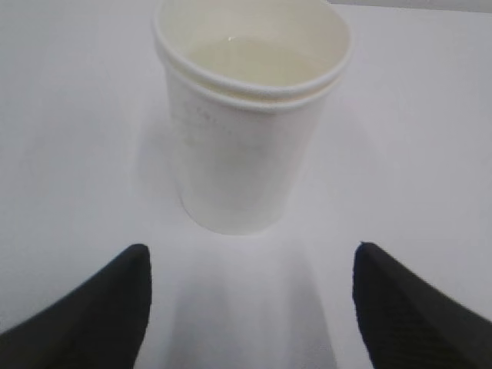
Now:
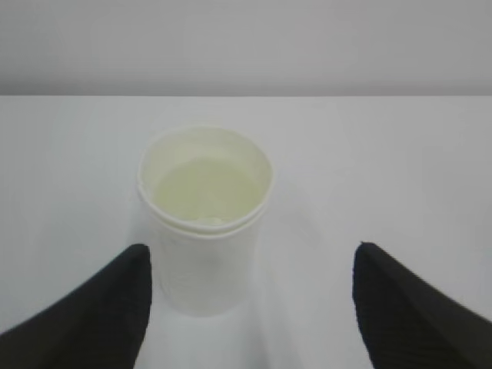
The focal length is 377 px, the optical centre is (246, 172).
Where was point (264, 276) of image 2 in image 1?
[307, 195]
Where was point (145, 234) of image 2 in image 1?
[157, 140]
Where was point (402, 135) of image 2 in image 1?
[465, 49]
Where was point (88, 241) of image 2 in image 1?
[86, 144]
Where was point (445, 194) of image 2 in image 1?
out of view
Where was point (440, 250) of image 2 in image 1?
out of view
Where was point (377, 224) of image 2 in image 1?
[444, 144]
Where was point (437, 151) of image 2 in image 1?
out of view
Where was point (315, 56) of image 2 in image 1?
out of view
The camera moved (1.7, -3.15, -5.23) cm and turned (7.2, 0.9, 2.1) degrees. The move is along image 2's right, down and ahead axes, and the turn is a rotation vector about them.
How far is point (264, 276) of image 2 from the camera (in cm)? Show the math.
Match in image 1: (307, 195)
Lens distortion: small
With the camera's turn undone = (307, 195) rotated by (-7.2, -0.9, -2.1) degrees = (304, 241)
Disparity in x = 304 - 264 = 40 px
Pixels from centre = 304 - 246 = 58 px
Depth = (focal length * move right - pixels from centre * move ahead) / disparity = (377 * 1.7 - 58 * (-5.23)) / 40 = (640.9 - (-303.34)) / 40 = 944.24 / 40 = 23.6 cm
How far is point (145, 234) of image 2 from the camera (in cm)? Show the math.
Match in image 1: (157, 140)
Lens distortion: small
With the camera's turn undone = (157, 140) rotated by (-7.2, -0.9, -2.1) degrees = (151, 191)
Disparity in y = 191 - 234 = -43 px
Pixels from centre = 191 - 172 = 19 px
Depth = (focal length * move down - pixels from centre * move ahead) / disparity = (377 * (-3.15) - 19 * (-5.23)) / (-43) = (-1187.55 - (-99.37)) / (-43) = -1088.18 / (-43) = 25.3 cm
